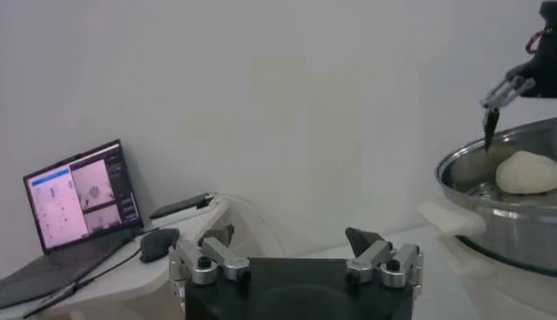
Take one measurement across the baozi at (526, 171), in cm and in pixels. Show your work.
Physical size ≈ 6.2 cm
Opposite edges: (526, 151), (526, 194)
Apparent size = 194 - 151 = 43 px
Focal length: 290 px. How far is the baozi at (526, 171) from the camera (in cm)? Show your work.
Distance from the camera = focal length · physical size / apparent size = 290 · 6.2 / 43 = 41.8 cm
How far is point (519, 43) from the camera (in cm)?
55.4
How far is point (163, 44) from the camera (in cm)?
70.5
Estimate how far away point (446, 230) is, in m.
0.318
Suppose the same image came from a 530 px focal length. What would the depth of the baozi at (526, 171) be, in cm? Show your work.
Distance from the camera = focal length · physical size / apparent size = 530 · 6.2 / 43 = 76.4 cm
